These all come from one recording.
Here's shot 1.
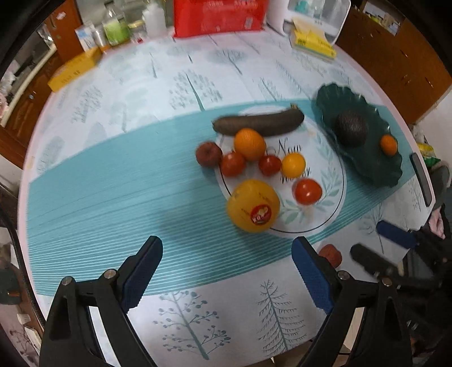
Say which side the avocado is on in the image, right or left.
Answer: right
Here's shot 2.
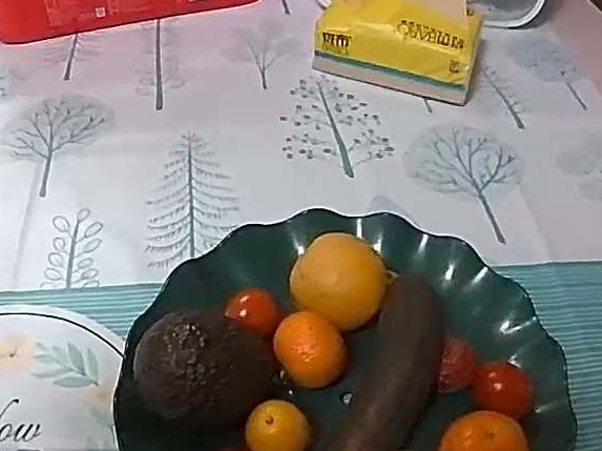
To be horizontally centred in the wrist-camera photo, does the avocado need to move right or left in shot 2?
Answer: right
